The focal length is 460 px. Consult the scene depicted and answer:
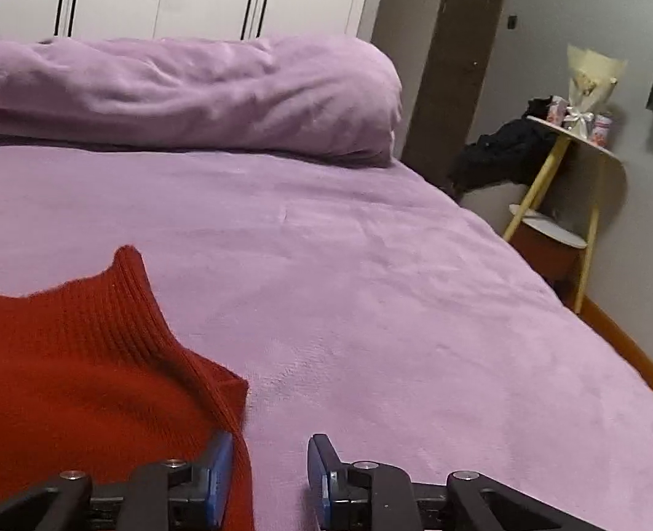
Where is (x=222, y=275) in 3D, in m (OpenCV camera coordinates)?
(-0.066, 0.006, 0.287)

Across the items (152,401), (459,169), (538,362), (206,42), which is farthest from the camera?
(459,169)

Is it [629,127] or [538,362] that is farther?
[629,127]

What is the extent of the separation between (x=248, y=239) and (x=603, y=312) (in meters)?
1.828

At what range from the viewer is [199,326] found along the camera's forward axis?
0.233 m

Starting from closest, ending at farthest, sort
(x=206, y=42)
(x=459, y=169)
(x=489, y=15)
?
(x=206, y=42), (x=459, y=169), (x=489, y=15)

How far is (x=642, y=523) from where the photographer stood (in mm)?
163

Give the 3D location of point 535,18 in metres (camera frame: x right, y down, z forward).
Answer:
(1.245, -1.480, 2.203)

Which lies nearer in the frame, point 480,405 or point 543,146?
point 480,405

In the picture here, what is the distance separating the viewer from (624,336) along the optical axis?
1.548m

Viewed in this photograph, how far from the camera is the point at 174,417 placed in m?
0.143

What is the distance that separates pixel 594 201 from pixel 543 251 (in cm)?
33.8

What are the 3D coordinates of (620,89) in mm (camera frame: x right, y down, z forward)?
(1333, -839, 1650)

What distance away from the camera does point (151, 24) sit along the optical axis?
1584 millimetres

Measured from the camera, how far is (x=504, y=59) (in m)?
2.504

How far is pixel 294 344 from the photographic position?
0.771 ft

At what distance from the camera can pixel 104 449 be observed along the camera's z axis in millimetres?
119

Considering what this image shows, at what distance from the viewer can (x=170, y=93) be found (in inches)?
22.58

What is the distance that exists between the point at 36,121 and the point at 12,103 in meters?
0.046

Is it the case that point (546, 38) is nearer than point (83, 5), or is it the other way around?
point (83, 5)

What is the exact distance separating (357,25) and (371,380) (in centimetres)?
191.2

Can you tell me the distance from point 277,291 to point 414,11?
3.691 meters

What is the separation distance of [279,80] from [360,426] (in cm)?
56.0
